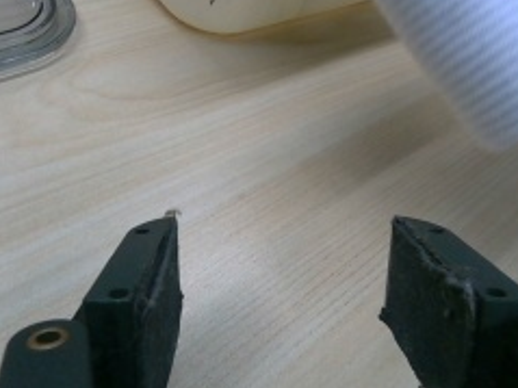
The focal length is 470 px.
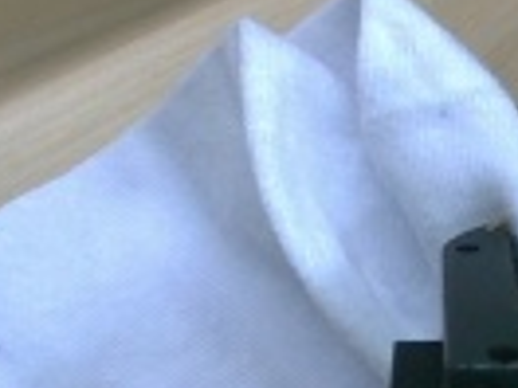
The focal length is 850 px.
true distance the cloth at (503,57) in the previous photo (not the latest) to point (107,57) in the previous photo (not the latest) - 0.136 m.
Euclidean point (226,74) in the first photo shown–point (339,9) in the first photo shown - 0.091 m.
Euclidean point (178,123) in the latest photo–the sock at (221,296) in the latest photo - 0.040 m.
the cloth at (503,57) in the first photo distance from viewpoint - 0.122 m.
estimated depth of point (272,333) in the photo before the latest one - 0.133 m.
